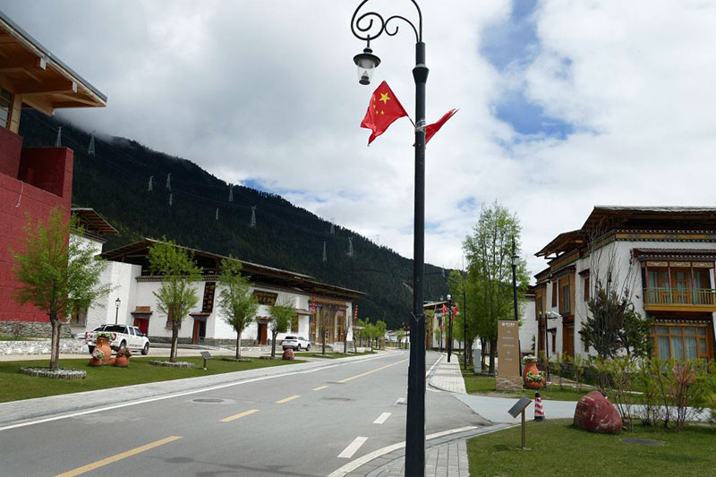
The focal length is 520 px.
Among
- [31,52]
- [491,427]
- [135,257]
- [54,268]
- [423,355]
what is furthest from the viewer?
[135,257]

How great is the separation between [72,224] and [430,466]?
17.6 metres

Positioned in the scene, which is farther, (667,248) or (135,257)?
(135,257)

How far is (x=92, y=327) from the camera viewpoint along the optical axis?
5094 cm

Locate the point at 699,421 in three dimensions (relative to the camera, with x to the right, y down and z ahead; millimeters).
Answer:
(9305, 4975, 14156)

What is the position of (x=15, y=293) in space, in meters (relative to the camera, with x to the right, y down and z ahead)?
(-14.72, 2.39, 22.34)

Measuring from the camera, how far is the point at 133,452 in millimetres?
8203

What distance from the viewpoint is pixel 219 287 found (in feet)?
165

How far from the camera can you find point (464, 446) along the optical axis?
9656 millimetres

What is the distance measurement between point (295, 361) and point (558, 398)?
71.4 ft

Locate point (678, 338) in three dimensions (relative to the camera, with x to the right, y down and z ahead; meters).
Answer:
(17.67, 5.52, 28.61)

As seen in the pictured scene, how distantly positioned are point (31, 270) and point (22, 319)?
1357 cm

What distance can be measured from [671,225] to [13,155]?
3760 centimetres

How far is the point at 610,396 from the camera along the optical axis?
55.3 feet

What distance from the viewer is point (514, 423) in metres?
13.3

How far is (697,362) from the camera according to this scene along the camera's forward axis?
13.9 metres

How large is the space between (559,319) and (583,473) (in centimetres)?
3322

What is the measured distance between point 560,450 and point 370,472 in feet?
13.1

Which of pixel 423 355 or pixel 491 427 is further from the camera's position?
pixel 491 427

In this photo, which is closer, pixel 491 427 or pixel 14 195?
pixel 491 427

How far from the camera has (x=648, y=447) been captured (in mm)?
10164

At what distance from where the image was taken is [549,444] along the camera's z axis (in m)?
10.0

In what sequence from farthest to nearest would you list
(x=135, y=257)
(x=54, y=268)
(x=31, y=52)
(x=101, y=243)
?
(x=135, y=257)
(x=101, y=243)
(x=31, y=52)
(x=54, y=268)
